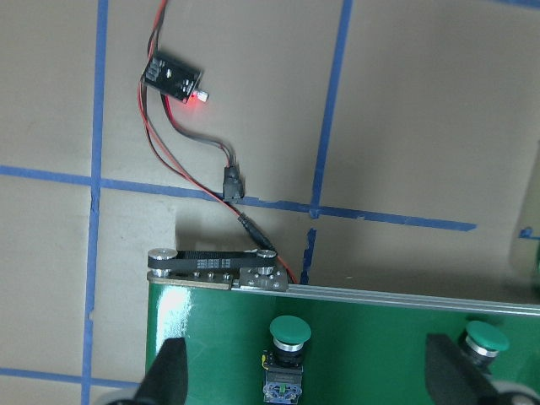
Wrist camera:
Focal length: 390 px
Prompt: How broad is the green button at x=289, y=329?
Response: 0.026 meters

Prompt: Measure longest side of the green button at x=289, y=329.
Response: 0.039 meters

